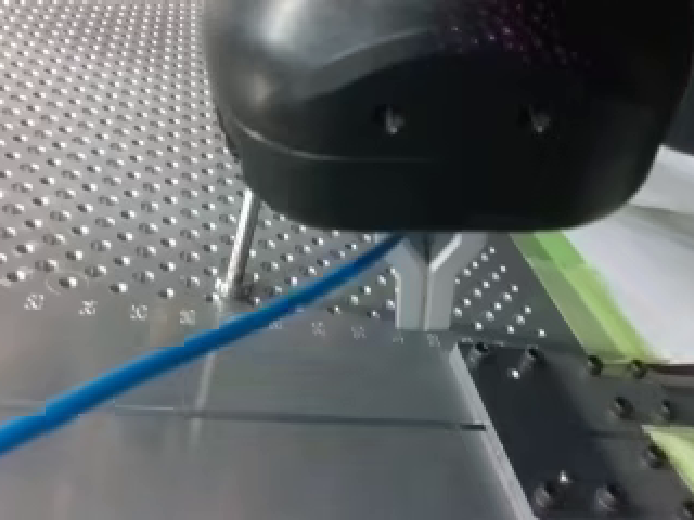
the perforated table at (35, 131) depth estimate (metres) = 0.38
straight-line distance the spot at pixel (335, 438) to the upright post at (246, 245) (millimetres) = 98
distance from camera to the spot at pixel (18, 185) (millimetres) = 338
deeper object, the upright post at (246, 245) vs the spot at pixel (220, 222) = spot at pixel (220, 222)
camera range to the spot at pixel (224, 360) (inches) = 11
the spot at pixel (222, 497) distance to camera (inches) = 9
